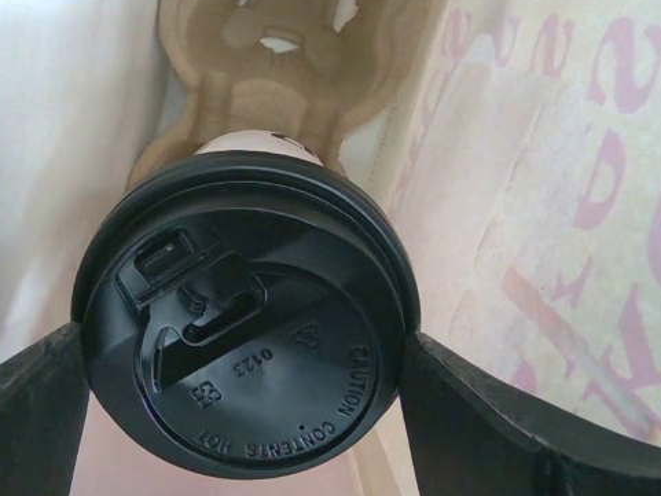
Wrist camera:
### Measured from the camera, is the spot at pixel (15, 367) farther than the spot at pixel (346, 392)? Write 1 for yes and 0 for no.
0

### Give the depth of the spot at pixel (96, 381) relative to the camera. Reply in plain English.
The distance from the camera to the spot at pixel (96, 381) is 0.135 meters.

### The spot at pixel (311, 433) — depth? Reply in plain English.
From the viewpoint of this photo, the spot at pixel (311, 433) is 0.143 meters away.

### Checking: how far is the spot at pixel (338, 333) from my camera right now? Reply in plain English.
The distance from the camera to the spot at pixel (338, 333) is 0.136 meters.

